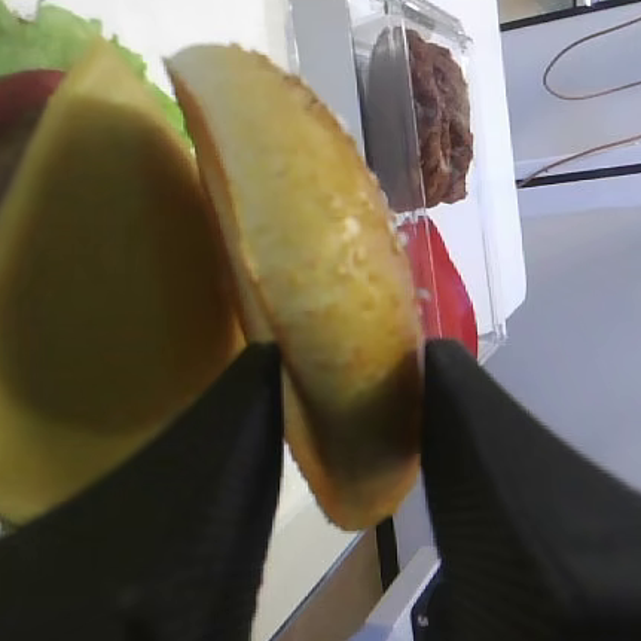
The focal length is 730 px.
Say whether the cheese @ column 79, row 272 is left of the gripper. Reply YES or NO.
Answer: YES
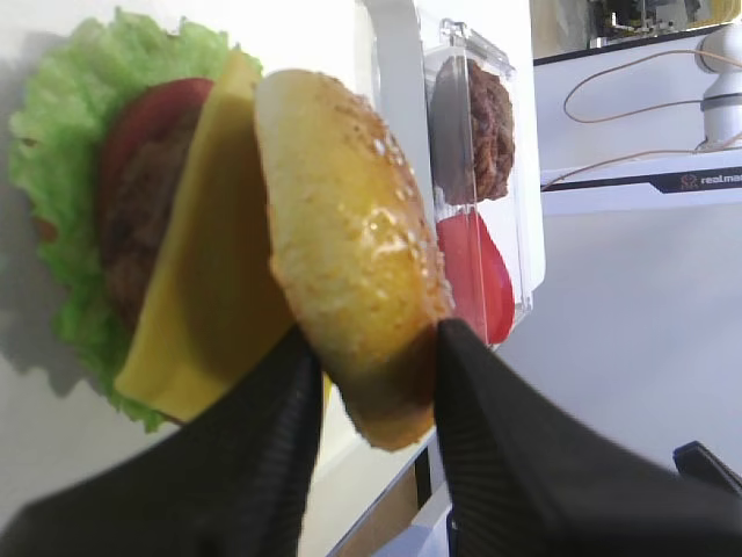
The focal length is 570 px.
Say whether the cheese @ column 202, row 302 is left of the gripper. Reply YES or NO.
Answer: YES
